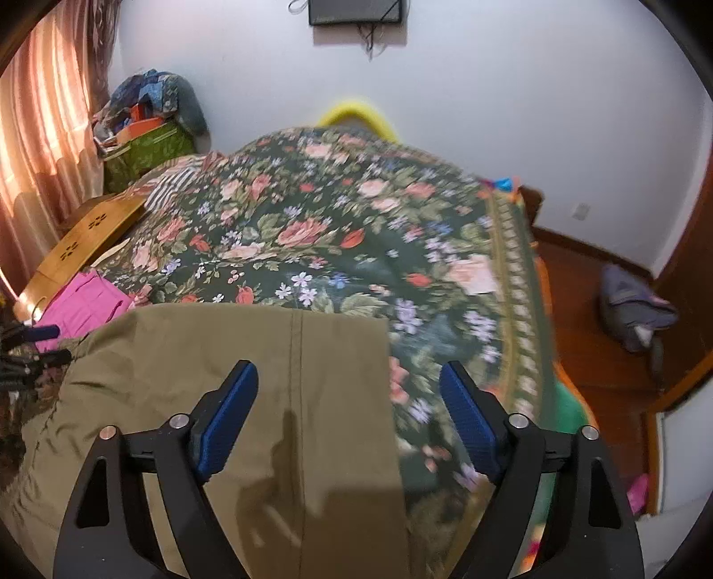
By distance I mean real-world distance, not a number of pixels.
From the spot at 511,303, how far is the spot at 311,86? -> 1.358 metres
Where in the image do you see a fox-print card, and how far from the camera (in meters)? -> fox-print card not found
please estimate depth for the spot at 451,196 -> 0.370 metres
